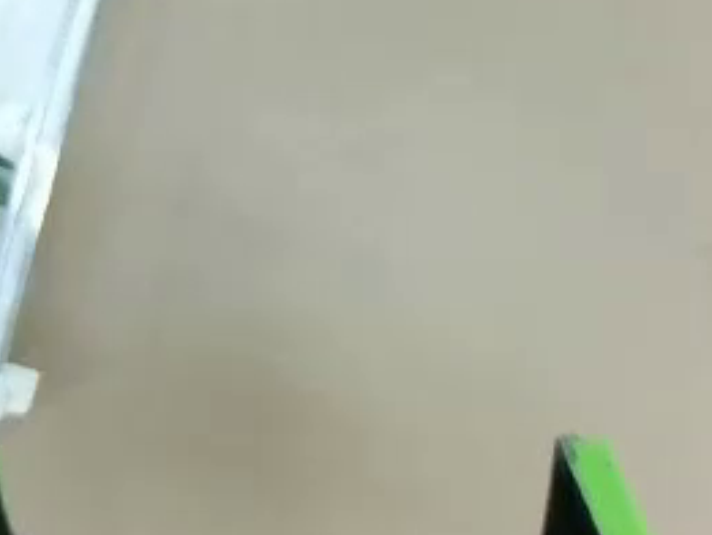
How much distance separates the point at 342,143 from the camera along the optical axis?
41.9 centimetres

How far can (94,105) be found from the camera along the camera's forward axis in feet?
1.325

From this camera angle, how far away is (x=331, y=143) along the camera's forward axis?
1.372 ft

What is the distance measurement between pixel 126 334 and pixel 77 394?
3.4 centimetres

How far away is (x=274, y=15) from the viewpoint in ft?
1.356

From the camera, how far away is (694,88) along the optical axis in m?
0.439

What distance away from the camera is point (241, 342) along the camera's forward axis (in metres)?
0.416

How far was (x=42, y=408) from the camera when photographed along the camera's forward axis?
407mm

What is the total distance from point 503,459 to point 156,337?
0.525ft

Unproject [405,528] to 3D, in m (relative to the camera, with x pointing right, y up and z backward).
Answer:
(0.022, -0.115, -0.429)

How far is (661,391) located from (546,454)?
0.061 metres

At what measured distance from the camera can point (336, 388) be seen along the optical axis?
422mm

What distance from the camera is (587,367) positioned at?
0.437 m

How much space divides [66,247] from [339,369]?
4.98 inches

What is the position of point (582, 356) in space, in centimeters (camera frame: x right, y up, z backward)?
(10.1, -4.1, -43.6)

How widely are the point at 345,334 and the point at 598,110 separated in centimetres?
15.0

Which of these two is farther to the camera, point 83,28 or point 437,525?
point 437,525

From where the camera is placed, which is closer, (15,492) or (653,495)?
(15,492)

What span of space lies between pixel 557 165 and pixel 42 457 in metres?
0.258

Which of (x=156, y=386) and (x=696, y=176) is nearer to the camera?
(x=156, y=386)

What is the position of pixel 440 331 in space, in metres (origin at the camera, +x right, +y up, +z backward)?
(0.037, -0.028, -0.427)
